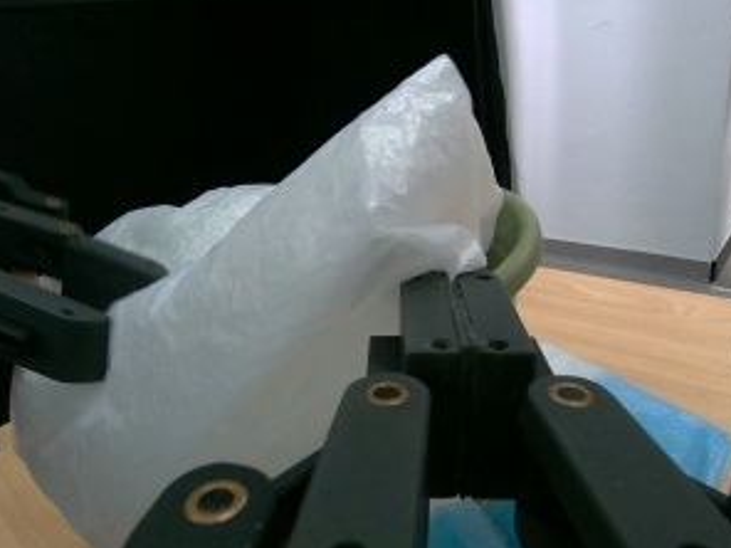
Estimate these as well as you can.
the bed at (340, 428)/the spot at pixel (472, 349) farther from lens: No bed visible.
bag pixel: (297, 314)
